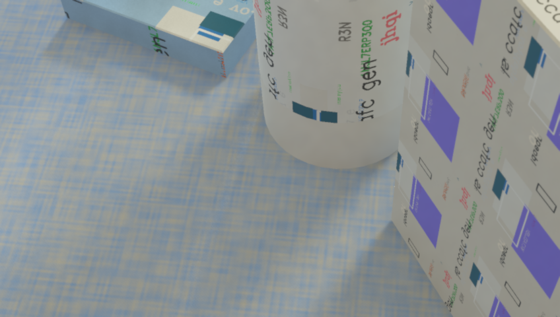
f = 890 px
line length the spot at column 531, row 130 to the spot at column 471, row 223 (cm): 8
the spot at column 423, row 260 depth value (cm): 44
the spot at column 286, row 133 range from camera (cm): 48
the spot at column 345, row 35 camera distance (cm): 40
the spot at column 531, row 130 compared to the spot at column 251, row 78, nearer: spot at column 531, row 130
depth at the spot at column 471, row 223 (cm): 36
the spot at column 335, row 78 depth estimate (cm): 42
